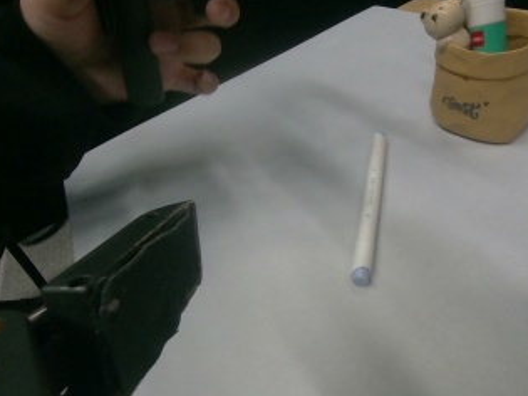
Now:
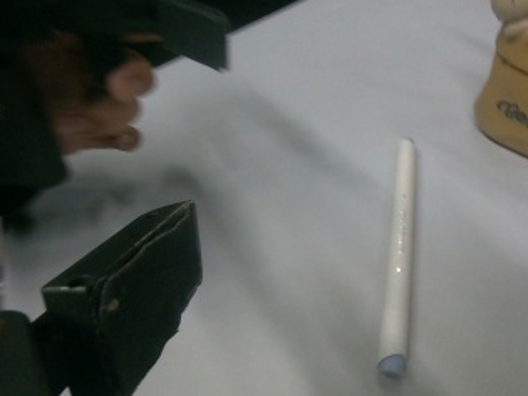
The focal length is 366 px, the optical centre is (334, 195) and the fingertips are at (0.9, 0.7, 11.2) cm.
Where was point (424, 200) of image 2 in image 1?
[391, 175]
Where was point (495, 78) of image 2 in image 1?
[437, 80]
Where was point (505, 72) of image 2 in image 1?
[443, 75]
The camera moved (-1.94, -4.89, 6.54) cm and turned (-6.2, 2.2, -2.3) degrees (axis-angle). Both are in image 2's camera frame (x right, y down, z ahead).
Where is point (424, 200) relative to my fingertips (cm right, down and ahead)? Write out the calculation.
In image 1: (391, 175)
Lens distortion: small
Without the rotation = (391, 175) rotated by (6.2, -2.2, 2.3) degrees = (379, 137)
Shift in y = 137 - 200 = -63 px
Pixels from centre = 137 - 195 = -58 px
Depth = (focal length * move down - pixels from centre * move ahead) / shift = (366 * (-4.89) - (-58) * 6.54) / (-63) = (-1789.74 - (-379.32)) / (-63) = -1410.42 / (-63) = 22.4 cm
Right of the camera = (x - centre x) * depth / focal length = (424 - 334) * 22.4 / 366 = 5.5 cm
Down from the camera = (y - centre y) * depth / focal length = (200 - 195) * 22.4 / 366 = 0.3 cm
From the fingertips = (right, down, depth) - fingertips = (5.5, 0.3, 22.4) - (0.9, 0.7, 11.2) = (4.6, -0.4, 11.2) cm
Between the fingers? no
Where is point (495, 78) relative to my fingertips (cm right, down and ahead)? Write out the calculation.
In image 1: (437, 80)
Lens distortion: small
Without the rotation = (437, 80) rotated by (6.2, -2.2, 2.3) degrees = (431, 40)
Shift in x = 431 - 495 = -64 px
Pixels from centre = 431 - 334 = 97 px
Depth = (focal length * move right - pixels from centre * move ahead) / shift = (366 * (-1.94) - 97 * 6.54) / (-64) = (-710.04 - 634.38) / (-64) = -1344.42 / (-64) = 21.0 cm
Right of the camera = (x - centre x) * depth / focal length = (495 - 334) * 21.0 / 366 = 9.2 cm
Down from the camera = (y - centre y) * depth / focal length = (78 - 195) * 21.0 / 366 = -6.7 cm
From the fingertips = (right, down, depth) - fingertips = (9.2, -6.7, 21.0) - (0.9, 0.7, 11.2) = (8.3, -7.4, 9.8) cm
Between the fingers? no
